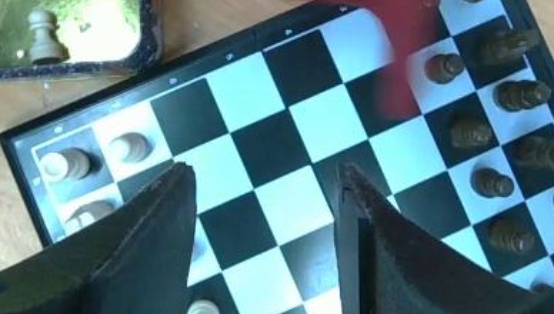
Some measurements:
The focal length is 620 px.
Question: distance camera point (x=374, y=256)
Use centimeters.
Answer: 9

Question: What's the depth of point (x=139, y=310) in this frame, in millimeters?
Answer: 93

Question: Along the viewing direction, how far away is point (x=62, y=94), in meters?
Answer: 0.33

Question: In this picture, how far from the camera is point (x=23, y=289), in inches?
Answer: 3

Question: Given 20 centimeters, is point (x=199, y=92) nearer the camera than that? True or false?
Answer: false

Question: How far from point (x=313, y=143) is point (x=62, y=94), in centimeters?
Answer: 14

